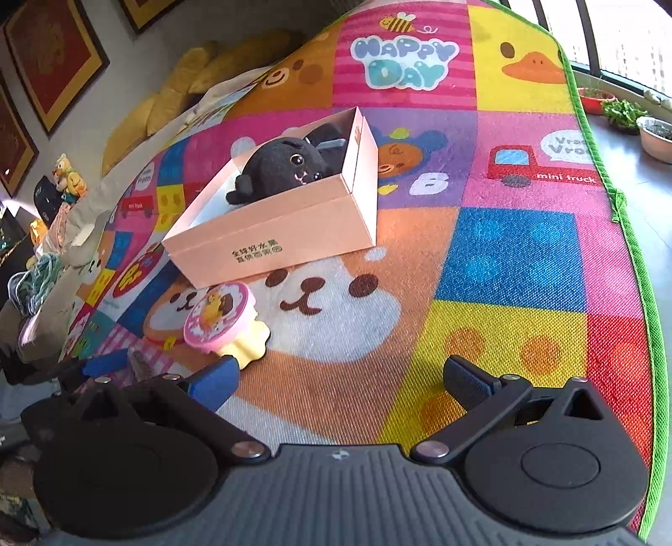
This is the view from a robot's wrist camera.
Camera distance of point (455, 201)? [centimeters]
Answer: 24.8 centimetres.
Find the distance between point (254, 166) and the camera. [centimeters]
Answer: 22.1 centimetres.
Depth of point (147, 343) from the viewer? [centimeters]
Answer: 27.8 centimetres.
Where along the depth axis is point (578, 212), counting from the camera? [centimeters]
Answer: 18.5 centimetres.
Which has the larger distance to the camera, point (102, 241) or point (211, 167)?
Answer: Point (102, 241).
